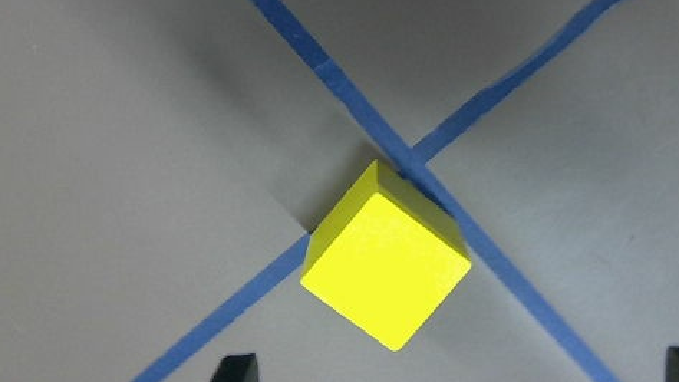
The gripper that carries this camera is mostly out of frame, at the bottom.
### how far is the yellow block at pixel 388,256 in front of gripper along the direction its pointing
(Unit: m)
~0.099 metres

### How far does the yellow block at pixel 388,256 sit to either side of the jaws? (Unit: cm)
1.9 centimetres to the left

